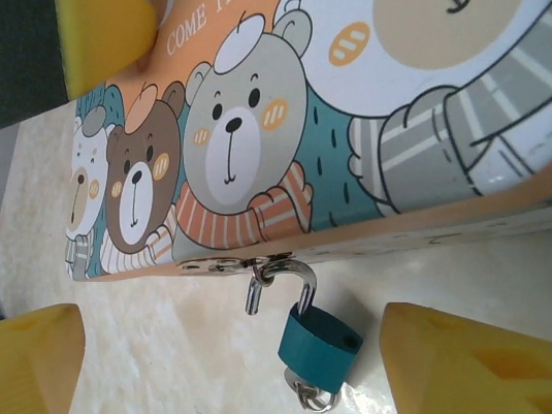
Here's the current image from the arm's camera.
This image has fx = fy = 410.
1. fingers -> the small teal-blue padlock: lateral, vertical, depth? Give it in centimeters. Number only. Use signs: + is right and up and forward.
2.6, -3.1, 1.9
